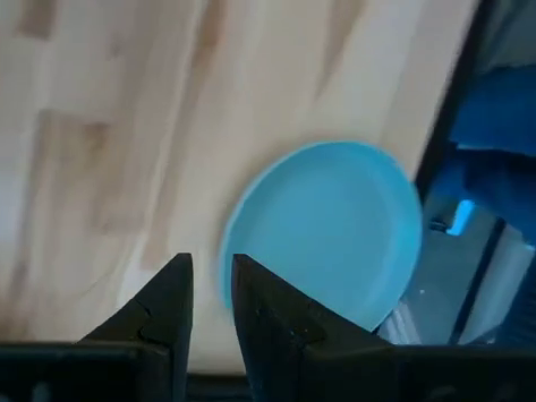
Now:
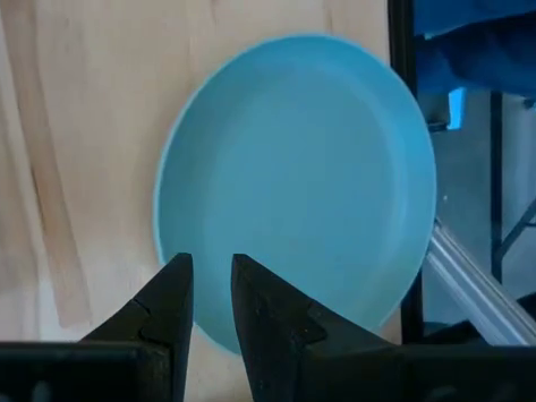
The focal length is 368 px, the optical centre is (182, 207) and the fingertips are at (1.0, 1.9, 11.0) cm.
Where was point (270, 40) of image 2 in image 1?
[339, 141]
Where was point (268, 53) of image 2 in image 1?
[335, 148]
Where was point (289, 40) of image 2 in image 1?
[351, 145]
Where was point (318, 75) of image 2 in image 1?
[361, 171]
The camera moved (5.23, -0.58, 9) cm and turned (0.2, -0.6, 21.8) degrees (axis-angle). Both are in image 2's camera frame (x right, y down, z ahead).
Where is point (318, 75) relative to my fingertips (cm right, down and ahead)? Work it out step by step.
Same point in image 1: (361, 171)
Lens distortion: small
Corrected for the turn = (361, 171) rotated by (-0.2, 0.6, -21.8) degrees = (339, 107)
Disparity in y = 107 − 75 = 32 px
Pixels from centre = 107 − 207 = -100 px
Depth = (focal length × move down − pixels from centre × move ahead) ÷ disparity = (368 × (-0.58) − (-100) × 9) ÷ 32 = (-213.44 − (-900)) ÷ 32 = 686.56 ÷ 32 = 21.5 cm
Right of the camera = (x − centre x) × depth ÷ focal length = (318 − 182) × 21.5 ÷ 368 = 7.9 cm
Down from the camera = (y − centre y) × depth ÷ focal length = (75 − 207) × 21.5 ÷ 368 = -7.7 cm
Offset = (right, down, depth) − fingertips = (7.9, -7.7, 21.5) − (1.0, 1.9, 11.0) = (6.9, -9.6, 10.5) cm
Between the fingers? no
